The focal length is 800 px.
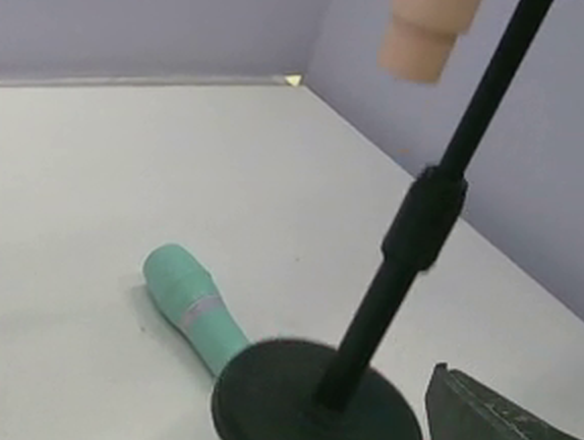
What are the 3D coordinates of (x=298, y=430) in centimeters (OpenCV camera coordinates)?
(0.3, 10.1, 37.6)

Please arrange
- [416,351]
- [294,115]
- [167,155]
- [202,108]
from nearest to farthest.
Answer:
[416,351]
[167,155]
[202,108]
[294,115]

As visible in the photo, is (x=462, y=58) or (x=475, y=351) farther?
(x=462, y=58)

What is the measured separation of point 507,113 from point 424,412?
0.428 m

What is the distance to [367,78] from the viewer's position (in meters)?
1.052

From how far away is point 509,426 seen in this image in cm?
11.1

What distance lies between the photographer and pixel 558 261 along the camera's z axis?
90.2cm

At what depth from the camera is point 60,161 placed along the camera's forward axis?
718 mm

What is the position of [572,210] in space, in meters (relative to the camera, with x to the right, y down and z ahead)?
(0.301, -0.008, 0.884)

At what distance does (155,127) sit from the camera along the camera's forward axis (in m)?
0.837

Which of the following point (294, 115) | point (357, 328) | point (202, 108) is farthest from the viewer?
point (294, 115)

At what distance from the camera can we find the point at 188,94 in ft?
3.061

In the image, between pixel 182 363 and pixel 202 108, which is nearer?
pixel 182 363

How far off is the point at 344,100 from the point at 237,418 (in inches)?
29.78

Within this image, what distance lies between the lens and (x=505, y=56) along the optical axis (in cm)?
30.7

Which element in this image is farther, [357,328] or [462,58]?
[462,58]

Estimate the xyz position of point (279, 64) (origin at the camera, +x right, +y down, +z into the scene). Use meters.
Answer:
(-0.018, -0.205, 1.084)

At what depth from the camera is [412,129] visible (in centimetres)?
101.3

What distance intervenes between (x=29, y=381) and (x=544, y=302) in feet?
1.821

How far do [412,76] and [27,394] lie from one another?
32.7 cm

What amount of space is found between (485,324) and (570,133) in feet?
0.816

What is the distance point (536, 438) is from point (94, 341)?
0.477m

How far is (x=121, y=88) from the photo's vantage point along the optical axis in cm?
88.3
